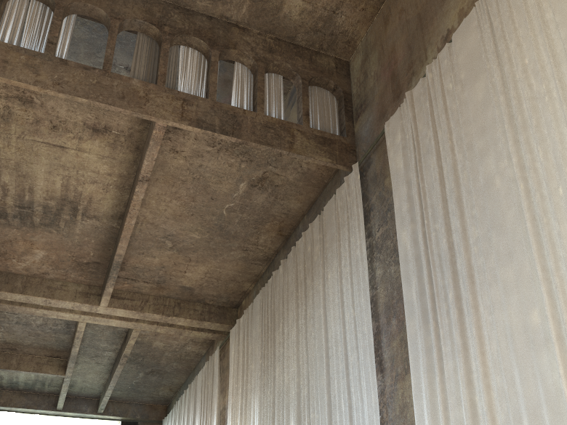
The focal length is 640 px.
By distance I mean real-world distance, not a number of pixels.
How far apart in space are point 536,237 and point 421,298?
223 centimetres

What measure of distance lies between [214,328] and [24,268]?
4.98 meters

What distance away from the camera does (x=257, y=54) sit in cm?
1239

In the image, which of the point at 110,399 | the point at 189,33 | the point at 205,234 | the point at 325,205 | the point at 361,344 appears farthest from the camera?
the point at 110,399

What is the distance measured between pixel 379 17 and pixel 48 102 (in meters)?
6.09

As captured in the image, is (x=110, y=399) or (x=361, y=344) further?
(x=110, y=399)

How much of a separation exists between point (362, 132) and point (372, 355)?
4402 millimetres

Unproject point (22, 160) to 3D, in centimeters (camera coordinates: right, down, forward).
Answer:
(-488, -95, 1243)

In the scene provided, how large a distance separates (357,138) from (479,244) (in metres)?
5.03

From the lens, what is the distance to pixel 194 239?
14.7 meters

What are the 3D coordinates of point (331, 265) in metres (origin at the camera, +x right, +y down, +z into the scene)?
(0.87, 0.96, 11.48)

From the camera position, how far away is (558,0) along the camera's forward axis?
23.1 feet

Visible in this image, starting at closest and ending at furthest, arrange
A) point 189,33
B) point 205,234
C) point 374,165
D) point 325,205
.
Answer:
point 374,165 < point 189,33 < point 325,205 < point 205,234

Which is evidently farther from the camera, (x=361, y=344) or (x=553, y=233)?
(x=361, y=344)

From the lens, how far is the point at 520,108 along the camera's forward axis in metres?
7.25

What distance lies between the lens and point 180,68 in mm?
11976

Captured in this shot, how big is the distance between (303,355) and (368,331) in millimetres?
2596

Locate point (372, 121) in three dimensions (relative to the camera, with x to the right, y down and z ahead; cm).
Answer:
(159, -160, 1155)

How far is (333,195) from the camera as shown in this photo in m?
12.2

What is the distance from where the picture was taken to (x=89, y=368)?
21.2 m

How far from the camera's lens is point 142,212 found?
544 inches

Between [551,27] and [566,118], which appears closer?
[566,118]

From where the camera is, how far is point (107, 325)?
728 inches
